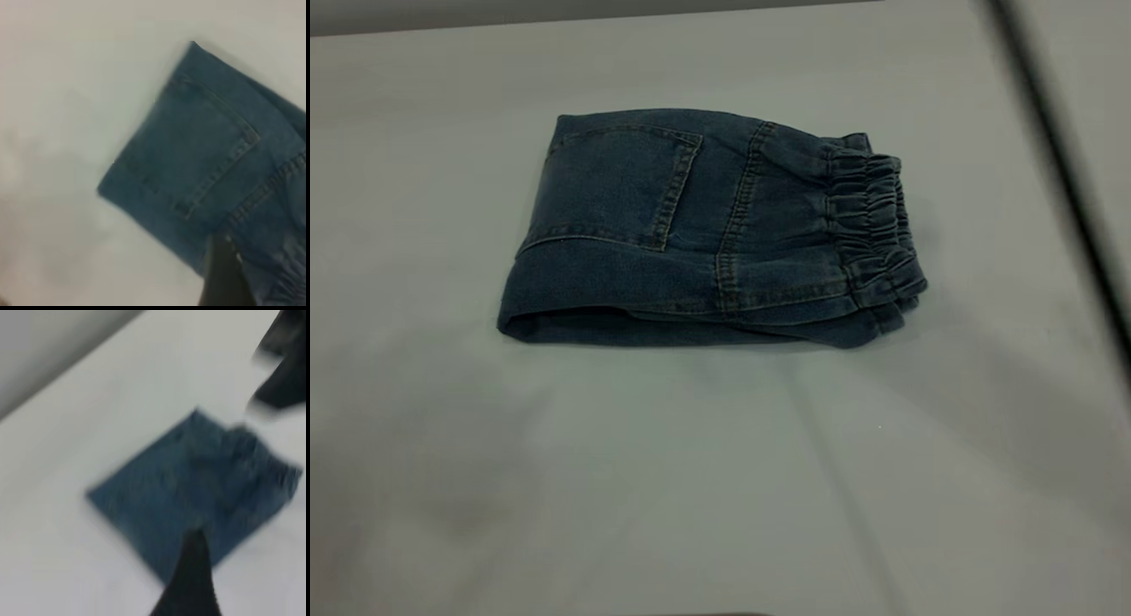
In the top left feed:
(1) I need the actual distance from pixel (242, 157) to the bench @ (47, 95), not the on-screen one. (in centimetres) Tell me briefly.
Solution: About 24.6cm, straight-line.
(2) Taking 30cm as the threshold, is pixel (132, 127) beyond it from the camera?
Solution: Yes
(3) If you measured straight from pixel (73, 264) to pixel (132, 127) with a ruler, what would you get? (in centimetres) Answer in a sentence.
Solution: The distance is about 17.8cm.
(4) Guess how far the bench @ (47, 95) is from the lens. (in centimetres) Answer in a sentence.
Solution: The bench @ (47, 95) sits about 47.9cm away.
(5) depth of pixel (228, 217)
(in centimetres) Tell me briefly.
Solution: 43.0cm from the camera.
